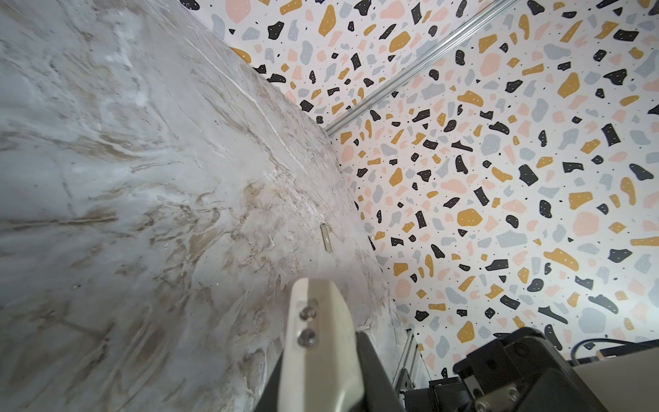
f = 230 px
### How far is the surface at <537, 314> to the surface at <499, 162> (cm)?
41

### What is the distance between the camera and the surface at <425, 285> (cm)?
76

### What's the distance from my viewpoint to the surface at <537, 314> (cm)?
64

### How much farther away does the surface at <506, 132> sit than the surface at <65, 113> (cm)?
50

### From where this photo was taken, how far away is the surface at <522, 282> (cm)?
65

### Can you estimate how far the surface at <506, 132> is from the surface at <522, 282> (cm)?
41

